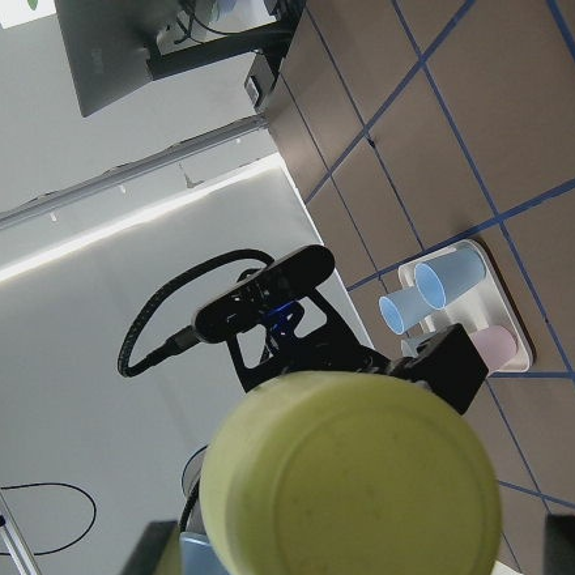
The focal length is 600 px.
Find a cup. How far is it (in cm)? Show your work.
Position in the image: (448, 275)
Endpoints: (419, 291), (482, 259)
Apparent size = sqrt((482 - 419)^2 + (291 - 259)^2) = 71 px
Actual size: about 10.5 cm
Distance = focal length * actual size / apparent size = 600 * 10.5 / 71 = 88.7 cm
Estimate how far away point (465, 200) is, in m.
0.881
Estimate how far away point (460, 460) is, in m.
0.137
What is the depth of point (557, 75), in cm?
63.0
